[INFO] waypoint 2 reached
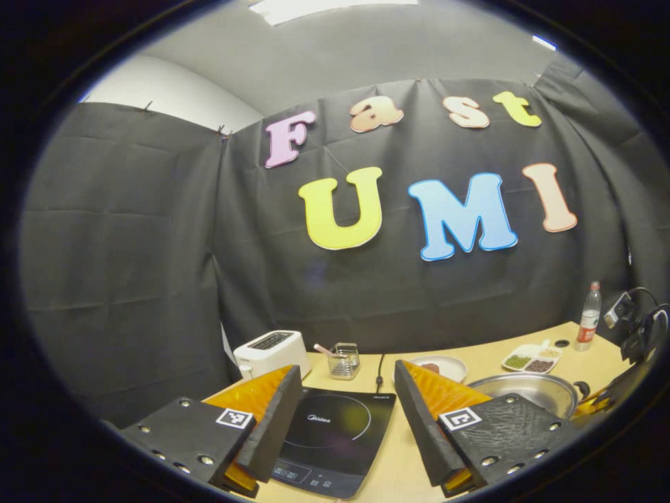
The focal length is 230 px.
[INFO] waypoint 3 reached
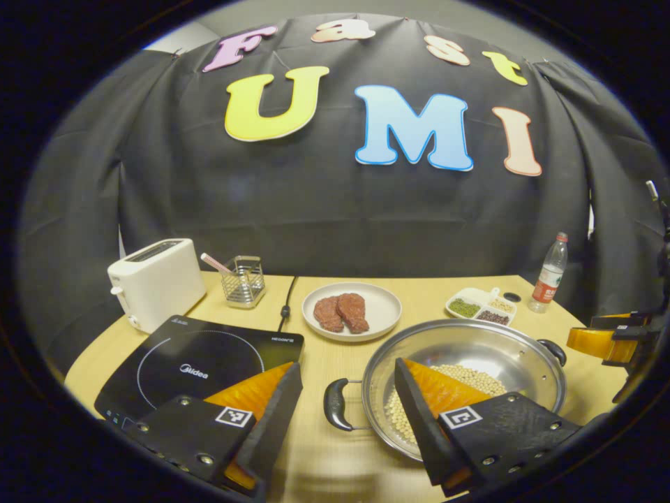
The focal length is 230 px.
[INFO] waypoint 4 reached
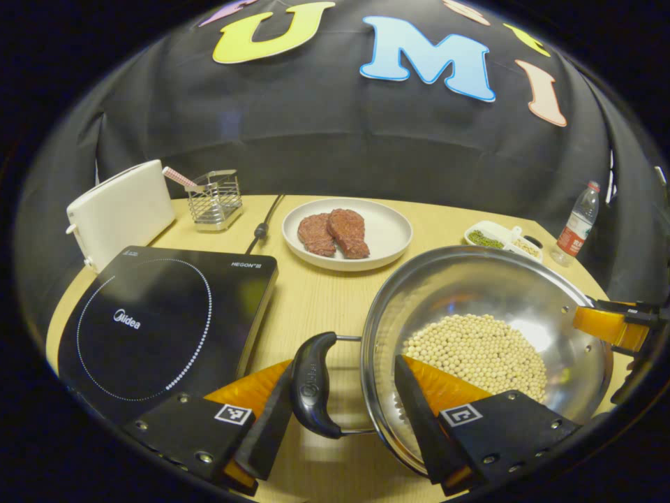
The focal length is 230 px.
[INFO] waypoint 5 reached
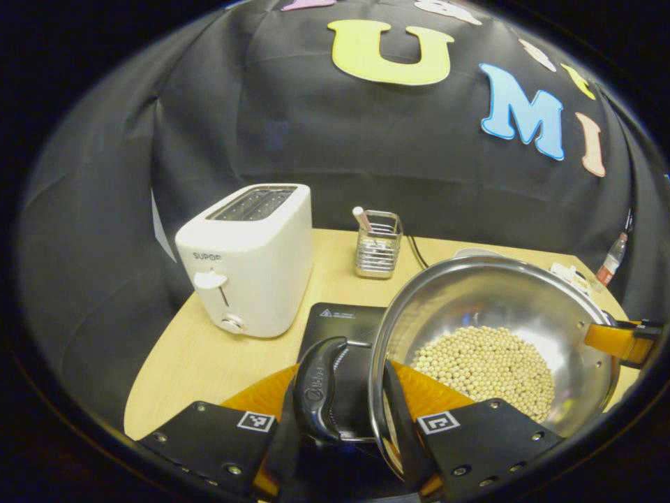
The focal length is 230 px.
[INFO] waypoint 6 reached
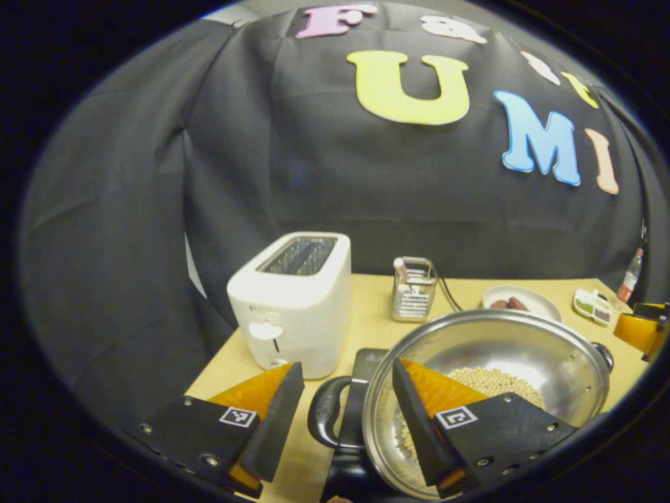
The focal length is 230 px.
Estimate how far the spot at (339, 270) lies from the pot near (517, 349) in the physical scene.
26.9 centimetres
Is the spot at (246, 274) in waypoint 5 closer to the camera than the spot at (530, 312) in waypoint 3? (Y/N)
Y
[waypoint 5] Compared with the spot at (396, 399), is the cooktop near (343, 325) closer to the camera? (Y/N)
N
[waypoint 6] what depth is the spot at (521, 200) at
46.9 centimetres
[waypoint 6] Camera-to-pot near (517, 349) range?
18.6 centimetres
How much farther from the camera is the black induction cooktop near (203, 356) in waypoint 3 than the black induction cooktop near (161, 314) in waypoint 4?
9.9 centimetres
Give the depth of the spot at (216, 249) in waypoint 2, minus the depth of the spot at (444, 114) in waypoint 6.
63.0 centimetres
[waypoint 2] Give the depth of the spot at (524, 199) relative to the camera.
60.6 centimetres
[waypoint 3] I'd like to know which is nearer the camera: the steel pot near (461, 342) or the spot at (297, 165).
the steel pot near (461, 342)
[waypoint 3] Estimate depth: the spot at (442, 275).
68.8 centimetres
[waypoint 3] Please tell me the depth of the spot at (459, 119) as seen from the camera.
51.8 centimetres
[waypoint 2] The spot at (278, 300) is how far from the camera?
92.8 centimetres
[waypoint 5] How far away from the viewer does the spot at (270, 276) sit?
23.3 centimetres
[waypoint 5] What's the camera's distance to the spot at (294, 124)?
45.9 centimetres
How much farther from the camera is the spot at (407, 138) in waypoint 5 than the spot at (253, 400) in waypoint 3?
37.5 centimetres
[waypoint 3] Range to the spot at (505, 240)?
62.1 centimetres
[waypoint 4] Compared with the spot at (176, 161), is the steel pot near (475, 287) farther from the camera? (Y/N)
N
